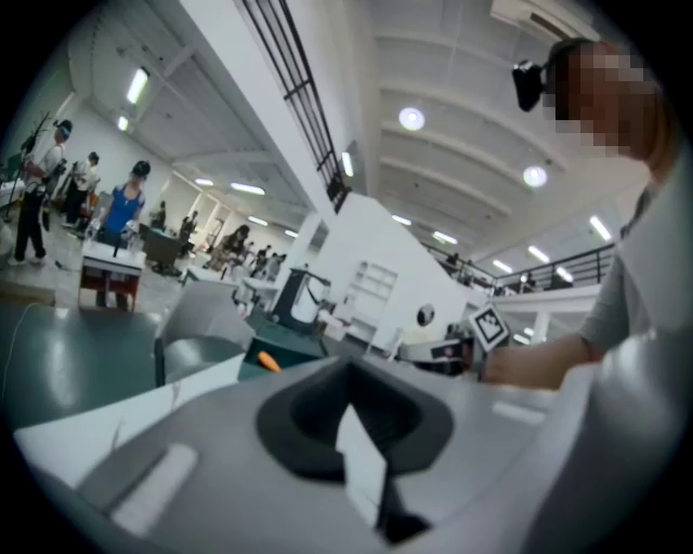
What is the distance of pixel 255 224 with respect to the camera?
588.7 cm

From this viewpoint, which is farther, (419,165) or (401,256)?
(419,165)

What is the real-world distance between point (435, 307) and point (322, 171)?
3.888 meters

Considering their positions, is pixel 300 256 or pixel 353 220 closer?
pixel 300 256

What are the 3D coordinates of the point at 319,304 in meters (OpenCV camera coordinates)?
(-0.519, 0.501, 2.993)

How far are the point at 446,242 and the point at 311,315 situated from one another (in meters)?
8.175

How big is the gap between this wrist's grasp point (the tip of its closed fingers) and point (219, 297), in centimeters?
84.8

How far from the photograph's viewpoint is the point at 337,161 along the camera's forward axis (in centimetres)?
323.9

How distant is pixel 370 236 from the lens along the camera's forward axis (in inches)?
152.51

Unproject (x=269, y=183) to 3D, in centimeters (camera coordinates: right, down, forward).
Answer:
(-174.8, -210.7, 312.0)

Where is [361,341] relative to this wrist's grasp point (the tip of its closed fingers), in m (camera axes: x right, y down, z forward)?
(0.290, 1.372, 3.388)

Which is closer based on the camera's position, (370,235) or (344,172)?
(370,235)

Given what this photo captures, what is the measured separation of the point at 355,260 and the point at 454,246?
6842mm

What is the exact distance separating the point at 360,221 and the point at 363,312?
2241mm

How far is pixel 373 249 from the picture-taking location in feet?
12.487

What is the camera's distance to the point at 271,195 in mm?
3658

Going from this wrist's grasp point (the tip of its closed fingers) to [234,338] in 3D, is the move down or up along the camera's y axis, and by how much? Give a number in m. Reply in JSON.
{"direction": "down", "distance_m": 0.264}

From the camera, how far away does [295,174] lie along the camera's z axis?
213.5 cm

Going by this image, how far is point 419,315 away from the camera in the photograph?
3.465 meters

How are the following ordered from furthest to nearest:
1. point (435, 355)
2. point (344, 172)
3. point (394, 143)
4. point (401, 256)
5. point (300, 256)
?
1. point (344, 172)
2. point (394, 143)
3. point (401, 256)
4. point (300, 256)
5. point (435, 355)

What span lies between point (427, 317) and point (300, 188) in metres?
3.680

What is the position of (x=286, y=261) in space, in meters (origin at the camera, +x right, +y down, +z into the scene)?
(-1.214, -0.329, 3.100)

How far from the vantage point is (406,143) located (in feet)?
13.680

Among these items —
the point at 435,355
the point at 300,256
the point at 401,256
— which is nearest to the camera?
the point at 435,355

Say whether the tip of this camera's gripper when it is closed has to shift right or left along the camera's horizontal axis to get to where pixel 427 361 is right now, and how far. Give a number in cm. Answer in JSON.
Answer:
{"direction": "right", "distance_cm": 12.5}

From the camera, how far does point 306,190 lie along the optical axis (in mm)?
2563

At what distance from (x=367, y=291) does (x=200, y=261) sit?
4231 mm
